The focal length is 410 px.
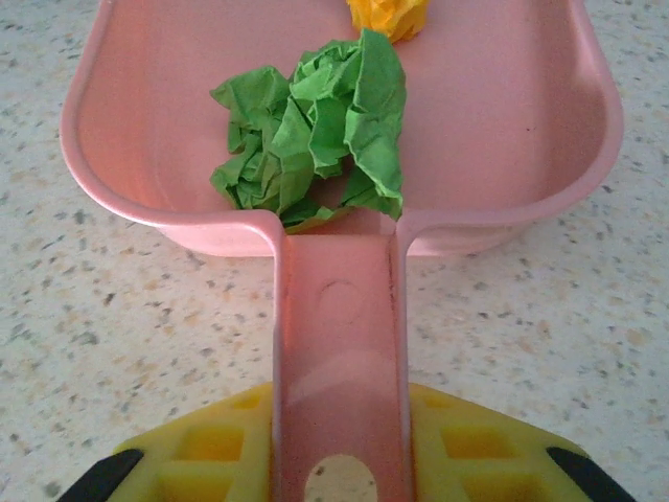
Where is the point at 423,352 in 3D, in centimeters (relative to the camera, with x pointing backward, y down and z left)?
(-10.9, 2.6, -2.3)

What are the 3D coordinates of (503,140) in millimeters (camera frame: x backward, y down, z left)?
(-126, -35, -52)

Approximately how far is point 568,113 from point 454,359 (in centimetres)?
7.4

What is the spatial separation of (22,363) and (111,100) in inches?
3.00

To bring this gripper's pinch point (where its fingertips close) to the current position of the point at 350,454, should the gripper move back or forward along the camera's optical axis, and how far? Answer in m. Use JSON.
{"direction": "back", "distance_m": 0.017}

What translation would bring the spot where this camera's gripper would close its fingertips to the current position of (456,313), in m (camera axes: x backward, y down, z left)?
(-0.020, -0.019, -0.032)

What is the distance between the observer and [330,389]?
0.080 meters

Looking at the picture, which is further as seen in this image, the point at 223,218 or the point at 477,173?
the point at 477,173

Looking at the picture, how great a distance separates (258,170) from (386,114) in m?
0.036

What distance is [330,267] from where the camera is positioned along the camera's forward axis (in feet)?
0.291

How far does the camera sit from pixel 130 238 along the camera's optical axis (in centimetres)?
12.2

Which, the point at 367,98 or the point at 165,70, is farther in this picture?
the point at 165,70

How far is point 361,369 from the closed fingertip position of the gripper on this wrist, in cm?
1.7

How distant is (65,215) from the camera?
0.125 m

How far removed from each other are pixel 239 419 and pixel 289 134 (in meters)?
0.069

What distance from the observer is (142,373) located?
10.9 cm

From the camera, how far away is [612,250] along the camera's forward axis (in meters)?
0.118

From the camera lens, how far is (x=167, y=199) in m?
0.123

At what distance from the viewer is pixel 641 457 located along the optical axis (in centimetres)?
9.9

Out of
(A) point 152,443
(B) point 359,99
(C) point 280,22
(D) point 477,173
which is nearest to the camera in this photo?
(A) point 152,443

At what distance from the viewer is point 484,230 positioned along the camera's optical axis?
0.089 metres

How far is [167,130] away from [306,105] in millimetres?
53

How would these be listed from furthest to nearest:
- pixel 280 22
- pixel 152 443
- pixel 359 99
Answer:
pixel 280 22
pixel 359 99
pixel 152 443

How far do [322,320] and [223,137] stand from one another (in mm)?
76

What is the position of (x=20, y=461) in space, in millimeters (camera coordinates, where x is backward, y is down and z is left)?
(-102, 52, 79)

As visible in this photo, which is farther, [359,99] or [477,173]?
[477,173]

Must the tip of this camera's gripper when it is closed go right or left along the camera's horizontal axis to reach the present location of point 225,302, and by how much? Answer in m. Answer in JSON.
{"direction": "left", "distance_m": 0.033}
